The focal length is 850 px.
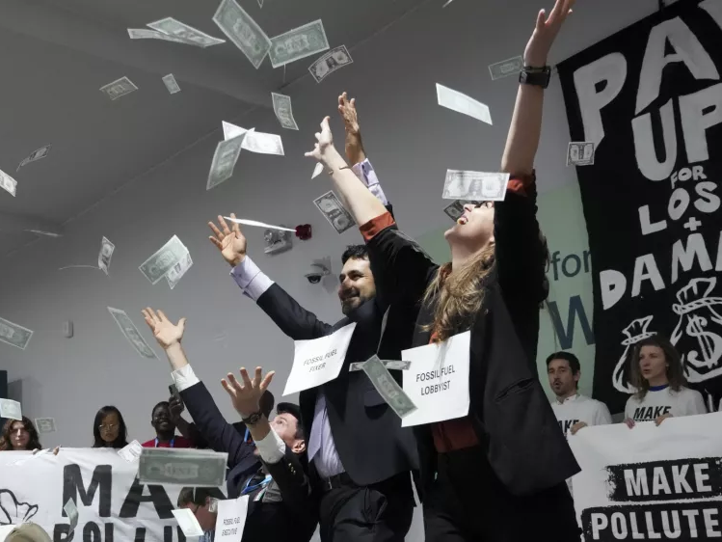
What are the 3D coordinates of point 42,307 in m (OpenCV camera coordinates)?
(-3.02, 0.34, 7.97)

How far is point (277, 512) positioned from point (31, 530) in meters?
0.76

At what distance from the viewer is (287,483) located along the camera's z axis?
97.4 inches

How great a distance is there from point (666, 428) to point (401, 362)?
1869 millimetres

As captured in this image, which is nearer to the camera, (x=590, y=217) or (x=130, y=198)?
(x=590, y=217)

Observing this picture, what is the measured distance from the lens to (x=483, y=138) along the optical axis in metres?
4.39

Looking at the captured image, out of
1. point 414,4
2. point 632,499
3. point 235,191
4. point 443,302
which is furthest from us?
point 235,191

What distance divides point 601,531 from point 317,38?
207 centimetres

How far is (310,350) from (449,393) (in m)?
0.66

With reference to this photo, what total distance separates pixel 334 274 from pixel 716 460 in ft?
8.88

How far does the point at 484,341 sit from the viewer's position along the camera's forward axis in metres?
1.45

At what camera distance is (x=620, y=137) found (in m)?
3.83

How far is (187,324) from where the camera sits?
6.29 m

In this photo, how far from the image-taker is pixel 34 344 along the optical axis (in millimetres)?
8072

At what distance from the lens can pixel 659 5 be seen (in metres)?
3.78

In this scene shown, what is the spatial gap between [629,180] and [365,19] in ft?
6.76

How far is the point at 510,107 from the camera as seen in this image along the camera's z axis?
4.25 m

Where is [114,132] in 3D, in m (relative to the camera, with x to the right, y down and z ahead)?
(-1.82, -1.02, 6.20)

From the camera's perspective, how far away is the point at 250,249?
19.3 ft

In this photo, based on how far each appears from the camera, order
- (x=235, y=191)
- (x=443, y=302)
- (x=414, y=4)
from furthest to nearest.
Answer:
(x=235, y=191), (x=414, y=4), (x=443, y=302)

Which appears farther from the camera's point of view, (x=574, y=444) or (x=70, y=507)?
(x=70, y=507)

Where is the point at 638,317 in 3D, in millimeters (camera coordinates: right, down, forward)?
(1159, 195, 3610)

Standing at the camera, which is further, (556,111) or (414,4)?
(414,4)
